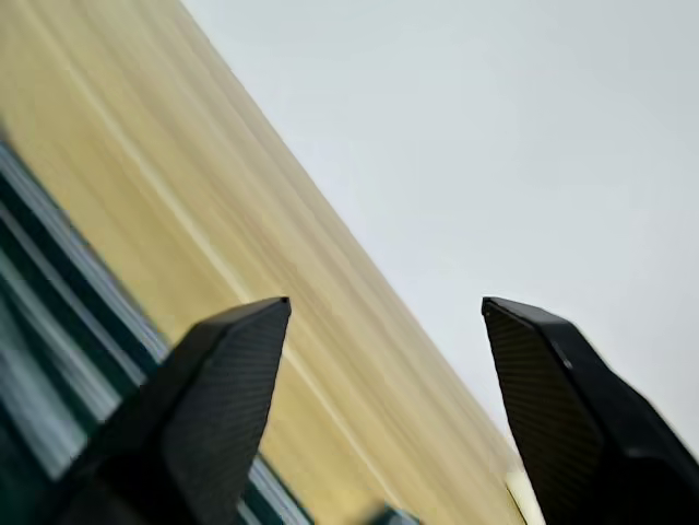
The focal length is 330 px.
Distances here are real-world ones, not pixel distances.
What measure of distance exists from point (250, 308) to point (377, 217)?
48.0 centimetres

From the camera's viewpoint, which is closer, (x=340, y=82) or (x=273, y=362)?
(x=273, y=362)

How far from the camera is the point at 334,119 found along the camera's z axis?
1.673 feet

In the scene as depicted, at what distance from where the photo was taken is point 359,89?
491 millimetres

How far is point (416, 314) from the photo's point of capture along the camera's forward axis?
22.49 inches

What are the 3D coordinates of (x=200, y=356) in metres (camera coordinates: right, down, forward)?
(-0.028, 0.014, 0.061)

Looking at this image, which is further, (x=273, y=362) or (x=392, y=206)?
(x=392, y=206)

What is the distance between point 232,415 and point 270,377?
0.021 m

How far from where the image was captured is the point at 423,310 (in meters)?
0.568

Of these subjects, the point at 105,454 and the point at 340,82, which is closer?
the point at 105,454

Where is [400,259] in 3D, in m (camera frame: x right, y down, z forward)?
(0.081, -0.035, 0.557)

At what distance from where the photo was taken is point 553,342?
6.4 cm

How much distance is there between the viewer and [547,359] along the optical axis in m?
0.064

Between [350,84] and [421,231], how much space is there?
24.4 centimetres

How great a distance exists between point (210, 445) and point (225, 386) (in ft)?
0.034

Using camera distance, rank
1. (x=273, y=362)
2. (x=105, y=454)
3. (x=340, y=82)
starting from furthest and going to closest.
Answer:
1. (x=340, y=82)
2. (x=273, y=362)
3. (x=105, y=454)

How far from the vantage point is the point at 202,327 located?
0.224 feet

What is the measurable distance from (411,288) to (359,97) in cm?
30.6

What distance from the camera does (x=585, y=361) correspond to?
2.40 inches

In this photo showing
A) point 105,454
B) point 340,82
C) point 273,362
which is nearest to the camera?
point 105,454

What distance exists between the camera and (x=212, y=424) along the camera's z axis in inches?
2.43

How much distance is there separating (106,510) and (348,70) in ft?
1.825

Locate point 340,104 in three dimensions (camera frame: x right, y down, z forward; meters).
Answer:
(-0.018, -0.266, 0.502)
